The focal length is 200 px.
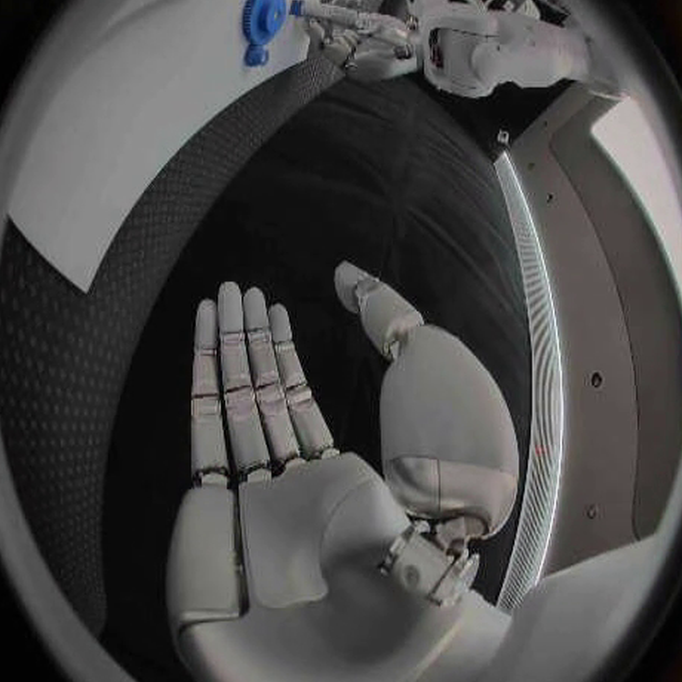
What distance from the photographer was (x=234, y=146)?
7.56 inches

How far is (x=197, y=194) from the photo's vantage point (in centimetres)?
17.5

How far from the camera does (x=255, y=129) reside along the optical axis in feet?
0.700

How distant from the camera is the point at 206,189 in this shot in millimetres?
185
